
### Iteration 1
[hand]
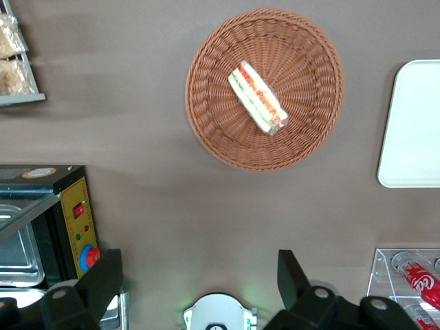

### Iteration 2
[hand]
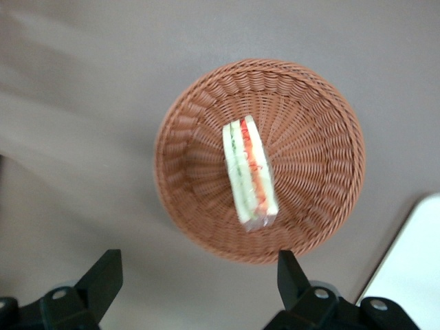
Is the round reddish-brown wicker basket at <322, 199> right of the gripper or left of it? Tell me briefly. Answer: Right for the round reddish-brown wicker basket at <322, 199>.
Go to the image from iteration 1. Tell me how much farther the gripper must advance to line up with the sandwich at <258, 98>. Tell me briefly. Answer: 12.6in from the fingertips.
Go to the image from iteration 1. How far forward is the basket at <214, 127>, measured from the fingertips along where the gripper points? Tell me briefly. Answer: 16.0in.
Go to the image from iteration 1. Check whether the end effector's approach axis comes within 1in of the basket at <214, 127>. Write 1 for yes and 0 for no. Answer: 0
